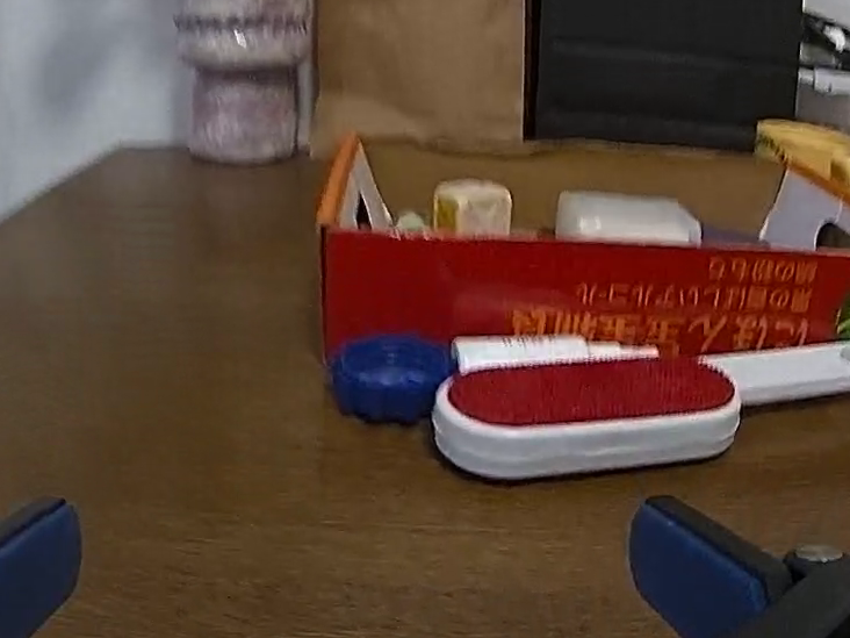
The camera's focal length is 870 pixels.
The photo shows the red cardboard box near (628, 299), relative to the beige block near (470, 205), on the right.
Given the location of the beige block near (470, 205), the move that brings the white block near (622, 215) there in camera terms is 9.4 centimetres left, 0.9 centimetres up and 3.3 centimetres forward.
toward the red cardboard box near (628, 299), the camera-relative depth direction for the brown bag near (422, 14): closer
